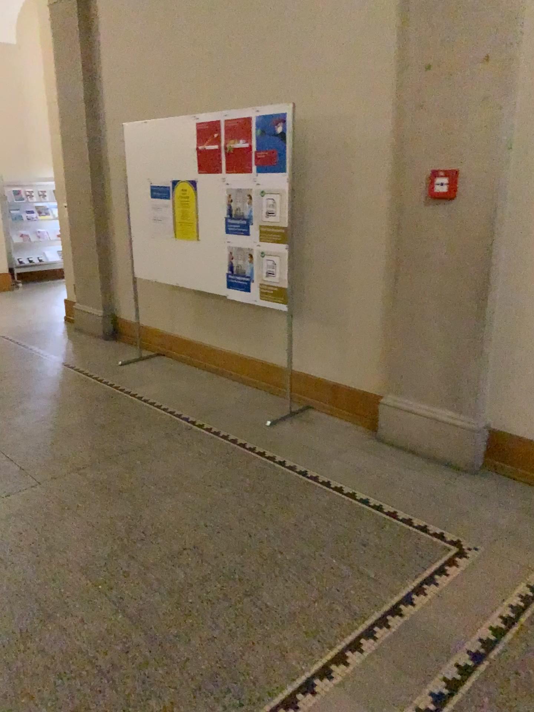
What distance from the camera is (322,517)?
275 cm

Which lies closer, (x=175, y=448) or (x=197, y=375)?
(x=175, y=448)

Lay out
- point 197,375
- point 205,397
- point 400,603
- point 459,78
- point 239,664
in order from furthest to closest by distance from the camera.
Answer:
1. point 197,375
2. point 205,397
3. point 459,78
4. point 400,603
5. point 239,664

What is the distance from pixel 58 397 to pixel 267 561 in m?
2.40

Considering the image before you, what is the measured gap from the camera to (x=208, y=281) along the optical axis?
13.8 feet

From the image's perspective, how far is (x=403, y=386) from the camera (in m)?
3.39

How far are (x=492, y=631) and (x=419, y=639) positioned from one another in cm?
26

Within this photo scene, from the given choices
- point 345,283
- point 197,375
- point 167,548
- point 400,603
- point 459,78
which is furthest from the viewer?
point 197,375

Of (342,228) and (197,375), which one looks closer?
(342,228)

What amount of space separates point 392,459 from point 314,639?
1.46m

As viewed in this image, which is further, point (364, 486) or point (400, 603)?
point (364, 486)

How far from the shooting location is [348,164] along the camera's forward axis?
11.6ft

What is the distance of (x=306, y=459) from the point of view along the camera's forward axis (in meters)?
3.31

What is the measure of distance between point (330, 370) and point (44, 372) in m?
2.38

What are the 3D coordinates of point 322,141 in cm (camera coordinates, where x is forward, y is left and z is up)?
(363, -35, 127)

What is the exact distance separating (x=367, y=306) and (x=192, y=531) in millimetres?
1738

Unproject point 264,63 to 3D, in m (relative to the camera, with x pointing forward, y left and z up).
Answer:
(3.84, 0.01, 1.85)

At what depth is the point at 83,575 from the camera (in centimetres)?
234

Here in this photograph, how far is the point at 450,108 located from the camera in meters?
2.88

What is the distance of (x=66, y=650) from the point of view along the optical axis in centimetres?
197

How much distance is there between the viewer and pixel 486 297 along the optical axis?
3.03 meters

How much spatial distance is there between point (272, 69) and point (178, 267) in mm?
1536

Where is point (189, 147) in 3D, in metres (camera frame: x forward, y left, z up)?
(4.16, 0.54, 1.42)
